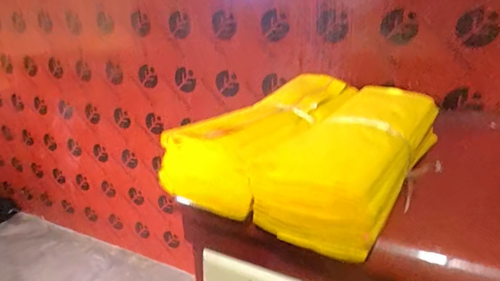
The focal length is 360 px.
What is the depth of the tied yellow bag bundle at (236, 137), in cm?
51.5
